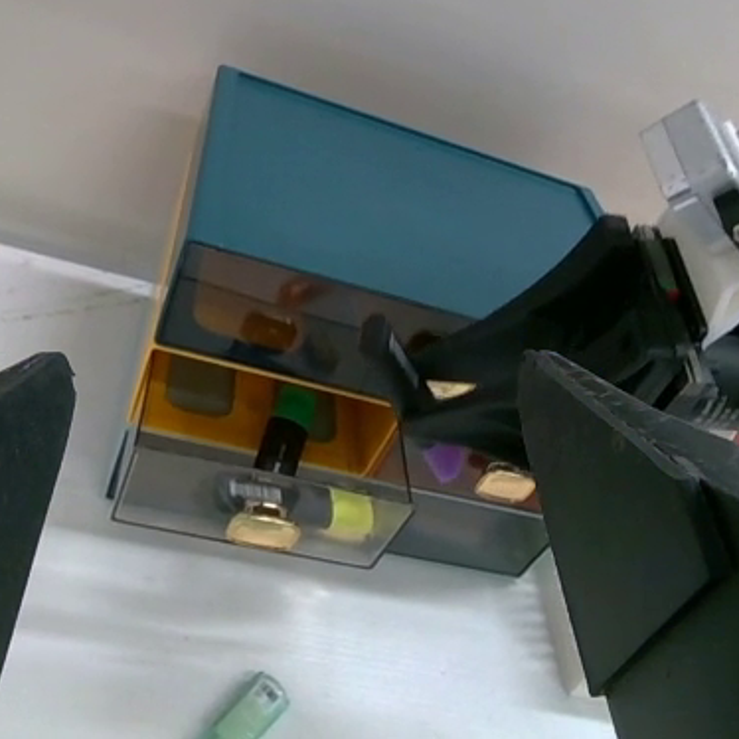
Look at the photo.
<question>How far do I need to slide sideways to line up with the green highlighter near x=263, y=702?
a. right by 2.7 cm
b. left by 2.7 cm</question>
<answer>b</answer>
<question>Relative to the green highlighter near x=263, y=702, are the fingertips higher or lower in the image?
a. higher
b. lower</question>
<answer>a</answer>
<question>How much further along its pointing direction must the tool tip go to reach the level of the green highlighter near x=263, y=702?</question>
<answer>1.2 cm</answer>
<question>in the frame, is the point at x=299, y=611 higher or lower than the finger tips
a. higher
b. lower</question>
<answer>b</answer>
